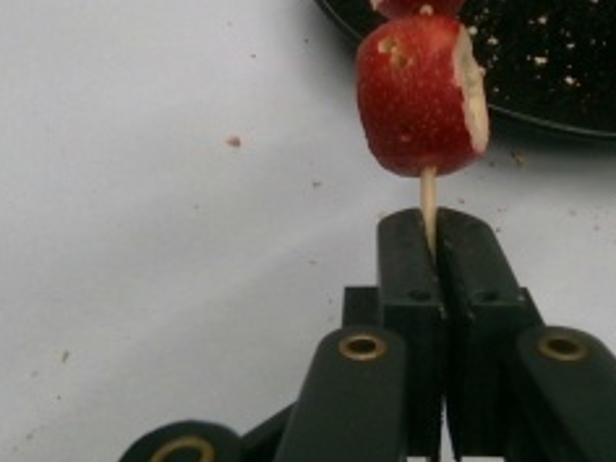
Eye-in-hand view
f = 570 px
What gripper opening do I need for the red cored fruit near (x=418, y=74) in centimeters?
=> 2.0
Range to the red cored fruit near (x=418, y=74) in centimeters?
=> 8.5
